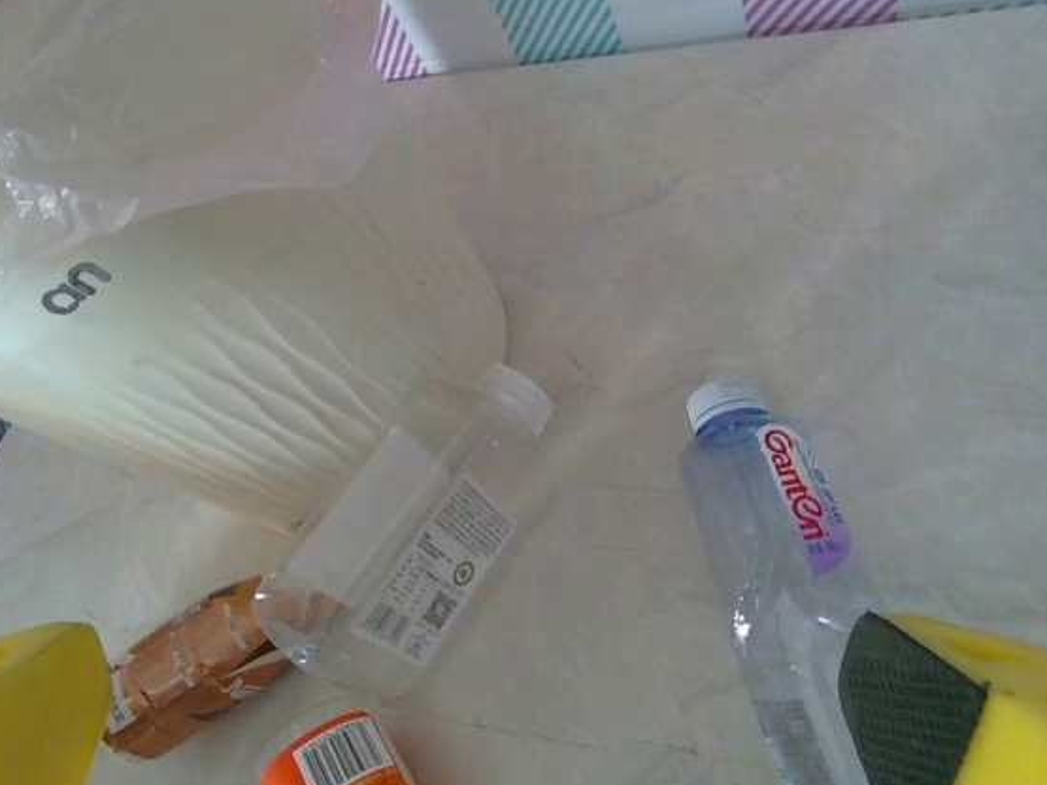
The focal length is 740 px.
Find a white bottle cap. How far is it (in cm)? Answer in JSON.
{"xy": [725, 395], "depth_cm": 32.5}
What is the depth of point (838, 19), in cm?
46.3
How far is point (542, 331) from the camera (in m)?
0.442
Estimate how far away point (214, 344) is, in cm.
27.7
